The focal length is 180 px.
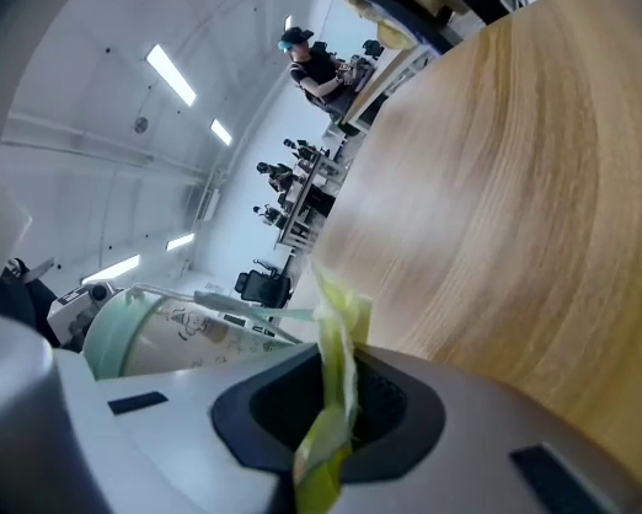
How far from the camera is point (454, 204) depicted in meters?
0.13

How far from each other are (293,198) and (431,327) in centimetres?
263.3

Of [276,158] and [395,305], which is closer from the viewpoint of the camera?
[395,305]

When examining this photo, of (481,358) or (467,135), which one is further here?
(467,135)

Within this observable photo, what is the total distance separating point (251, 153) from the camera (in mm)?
4701

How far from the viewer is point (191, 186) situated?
4.04 m

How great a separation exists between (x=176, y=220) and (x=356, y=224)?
522.7 centimetres

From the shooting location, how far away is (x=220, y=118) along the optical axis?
4035 mm

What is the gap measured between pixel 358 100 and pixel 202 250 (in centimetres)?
558.4

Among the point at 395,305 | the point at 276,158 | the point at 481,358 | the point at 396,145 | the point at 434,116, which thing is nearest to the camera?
the point at 481,358

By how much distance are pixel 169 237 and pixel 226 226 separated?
156.1 centimetres

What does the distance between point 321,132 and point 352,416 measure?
6021 mm

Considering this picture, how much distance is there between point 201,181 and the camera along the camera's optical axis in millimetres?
4273

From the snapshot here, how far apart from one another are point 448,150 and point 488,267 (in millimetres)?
133

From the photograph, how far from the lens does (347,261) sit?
0.28 meters

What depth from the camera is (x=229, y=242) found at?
510.7 cm

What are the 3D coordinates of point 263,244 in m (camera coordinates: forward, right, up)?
(5.219, -1.632, 0.366)

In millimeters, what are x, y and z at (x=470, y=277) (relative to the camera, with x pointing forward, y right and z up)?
(100, 97, -14)

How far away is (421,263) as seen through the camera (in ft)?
0.48

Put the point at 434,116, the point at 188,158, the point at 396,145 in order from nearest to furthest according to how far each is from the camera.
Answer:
the point at 434,116
the point at 396,145
the point at 188,158

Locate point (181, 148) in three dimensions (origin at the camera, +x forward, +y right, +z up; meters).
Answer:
(3.245, -3.085, 2.344)

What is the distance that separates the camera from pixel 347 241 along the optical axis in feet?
1.00

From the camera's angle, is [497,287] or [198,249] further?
[198,249]
